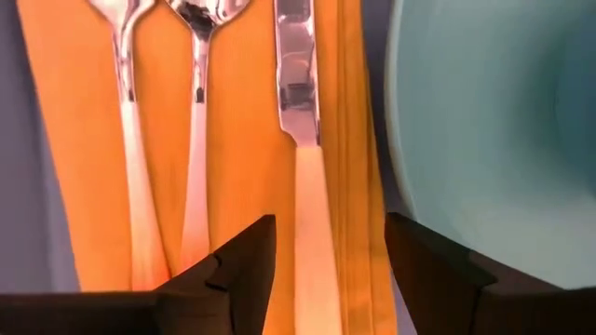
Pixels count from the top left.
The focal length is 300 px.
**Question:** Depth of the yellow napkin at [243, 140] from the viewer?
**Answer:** I'd say 5in.

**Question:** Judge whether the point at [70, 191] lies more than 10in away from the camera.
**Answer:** Nope.

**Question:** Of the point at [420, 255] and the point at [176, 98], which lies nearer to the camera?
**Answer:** The point at [420, 255], it seems.

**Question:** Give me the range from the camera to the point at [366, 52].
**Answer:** Somewhere near 5in.

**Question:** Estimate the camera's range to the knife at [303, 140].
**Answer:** It's roughly 5in from the lens.

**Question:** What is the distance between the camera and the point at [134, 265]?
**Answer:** 5in or so.

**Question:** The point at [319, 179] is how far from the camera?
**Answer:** 5in or so.

